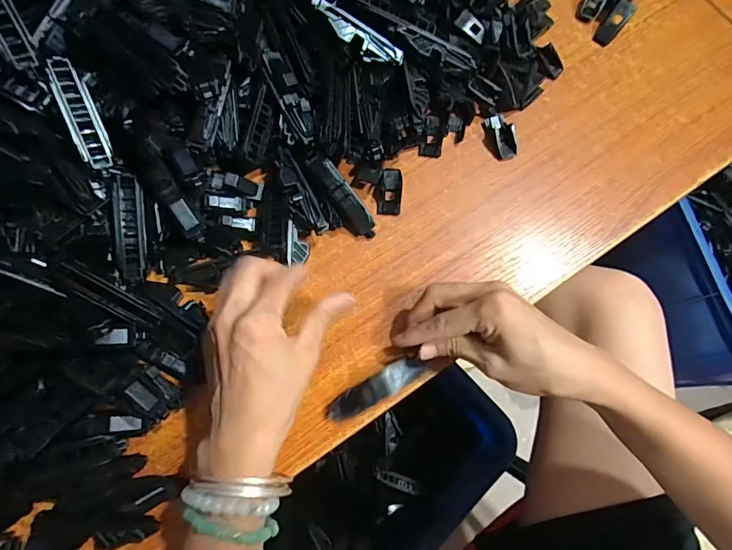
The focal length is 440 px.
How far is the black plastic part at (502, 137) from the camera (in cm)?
38.7
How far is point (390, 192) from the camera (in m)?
0.37
